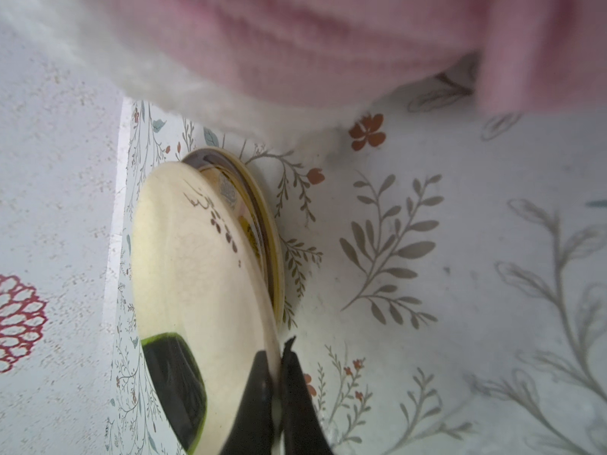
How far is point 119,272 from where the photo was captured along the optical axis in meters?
0.346

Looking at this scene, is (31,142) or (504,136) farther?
(31,142)

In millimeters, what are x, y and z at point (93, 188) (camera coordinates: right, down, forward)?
(-299, -51, 329)

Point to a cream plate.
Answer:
(191, 276)

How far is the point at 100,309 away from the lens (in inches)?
15.47

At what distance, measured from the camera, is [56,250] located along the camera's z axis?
12.68 inches

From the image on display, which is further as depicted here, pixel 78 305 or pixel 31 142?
pixel 78 305

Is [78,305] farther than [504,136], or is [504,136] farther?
[78,305]

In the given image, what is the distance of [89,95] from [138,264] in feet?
0.848

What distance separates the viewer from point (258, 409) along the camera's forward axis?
2.64 inches

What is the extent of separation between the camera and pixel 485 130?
0.300ft

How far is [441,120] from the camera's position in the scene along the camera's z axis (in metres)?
0.098

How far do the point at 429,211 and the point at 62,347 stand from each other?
0.539 m

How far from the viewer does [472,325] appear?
0.096 metres

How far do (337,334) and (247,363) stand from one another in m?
0.048

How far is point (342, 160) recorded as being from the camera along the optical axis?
123 mm

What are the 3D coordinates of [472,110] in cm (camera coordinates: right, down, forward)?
(5.7, -3.8, 9.3)

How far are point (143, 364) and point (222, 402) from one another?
0.760 ft
